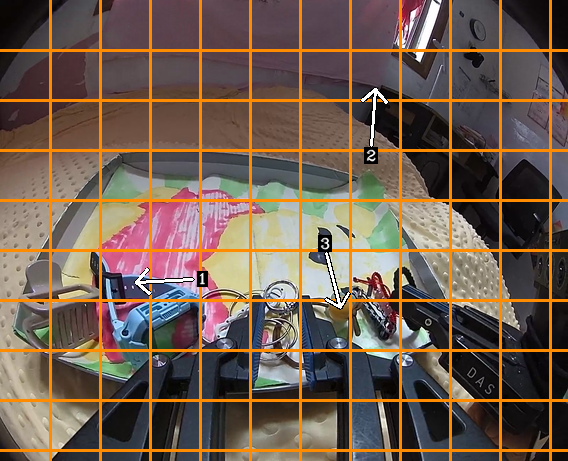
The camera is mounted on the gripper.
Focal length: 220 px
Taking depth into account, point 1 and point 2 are 1196 mm apart.
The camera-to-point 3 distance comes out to 140 mm.
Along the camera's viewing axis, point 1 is 121 mm out.
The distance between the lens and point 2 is 798 mm.
